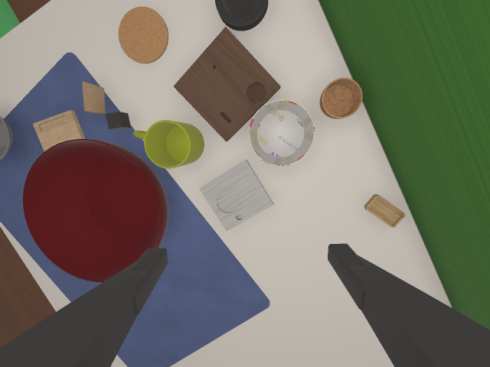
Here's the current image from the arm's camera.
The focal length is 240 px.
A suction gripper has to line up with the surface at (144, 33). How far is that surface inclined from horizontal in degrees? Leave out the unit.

0

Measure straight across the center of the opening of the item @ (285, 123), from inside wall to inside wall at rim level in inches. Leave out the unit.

4

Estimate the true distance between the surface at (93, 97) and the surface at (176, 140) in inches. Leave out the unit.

7

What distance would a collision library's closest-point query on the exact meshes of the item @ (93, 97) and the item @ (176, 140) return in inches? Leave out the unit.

4

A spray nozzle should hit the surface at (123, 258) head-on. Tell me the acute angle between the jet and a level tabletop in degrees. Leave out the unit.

30

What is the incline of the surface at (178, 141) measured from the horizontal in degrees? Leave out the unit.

0

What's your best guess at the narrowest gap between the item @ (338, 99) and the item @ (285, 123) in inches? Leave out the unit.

1

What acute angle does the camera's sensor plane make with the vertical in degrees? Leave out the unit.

78

